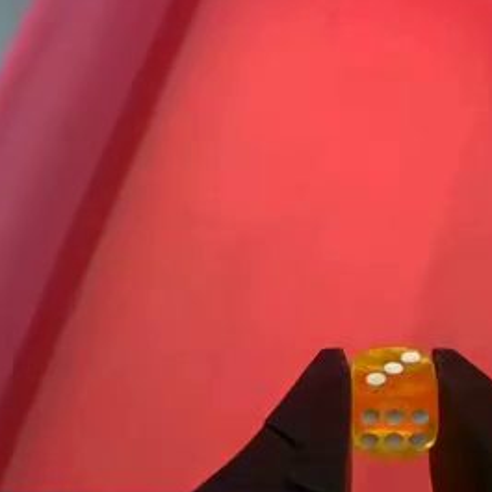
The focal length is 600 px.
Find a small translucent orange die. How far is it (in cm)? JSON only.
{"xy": [392, 400], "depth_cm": 10.0}
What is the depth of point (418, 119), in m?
0.203
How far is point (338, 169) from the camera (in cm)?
19.8
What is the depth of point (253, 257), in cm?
19.1
